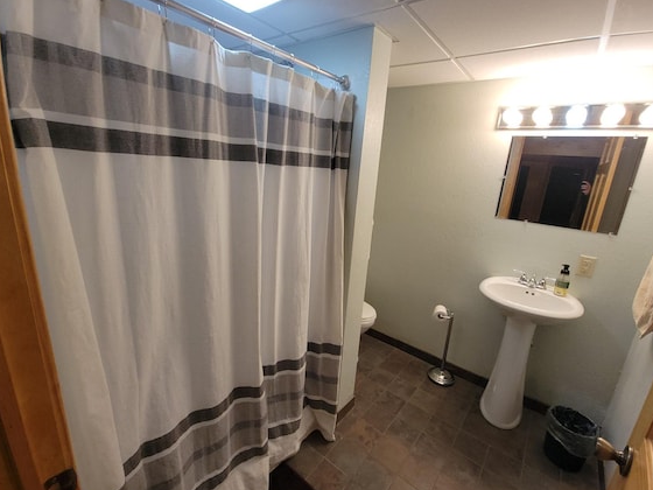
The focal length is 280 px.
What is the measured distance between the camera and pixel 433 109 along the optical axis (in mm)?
2024

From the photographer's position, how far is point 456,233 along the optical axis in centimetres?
206

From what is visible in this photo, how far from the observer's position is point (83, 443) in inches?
31.4

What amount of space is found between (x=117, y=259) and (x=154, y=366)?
0.39m

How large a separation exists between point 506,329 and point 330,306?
1.16 m

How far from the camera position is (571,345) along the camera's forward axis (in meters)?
1.71

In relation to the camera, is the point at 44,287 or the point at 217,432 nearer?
the point at 44,287

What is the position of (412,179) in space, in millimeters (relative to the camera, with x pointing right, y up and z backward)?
(681, 522, -2207)

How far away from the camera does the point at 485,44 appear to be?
4.35 feet

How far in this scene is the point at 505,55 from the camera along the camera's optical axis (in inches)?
55.5

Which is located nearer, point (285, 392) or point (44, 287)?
point (44, 287)

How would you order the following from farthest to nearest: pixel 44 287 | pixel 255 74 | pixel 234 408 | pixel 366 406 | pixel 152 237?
pixel 366 406
pixel 234 408
pixel 255 74
pixel 152 237
pixel 44 287

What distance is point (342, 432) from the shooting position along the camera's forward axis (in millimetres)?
1699

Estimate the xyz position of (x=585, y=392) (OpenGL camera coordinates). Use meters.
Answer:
(1.59, -0.90, -1.70)

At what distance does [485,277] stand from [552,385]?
0.78 metres

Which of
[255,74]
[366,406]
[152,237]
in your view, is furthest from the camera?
[366,406]

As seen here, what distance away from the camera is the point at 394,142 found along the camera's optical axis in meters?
2.25

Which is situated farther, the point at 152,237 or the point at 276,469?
the point at 276,469

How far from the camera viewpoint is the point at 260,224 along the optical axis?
1.08m

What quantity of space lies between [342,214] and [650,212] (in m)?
1.63

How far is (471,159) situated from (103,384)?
2198mm

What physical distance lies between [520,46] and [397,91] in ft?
3.20

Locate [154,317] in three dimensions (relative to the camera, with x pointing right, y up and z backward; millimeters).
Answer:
(-537, -227, -912)
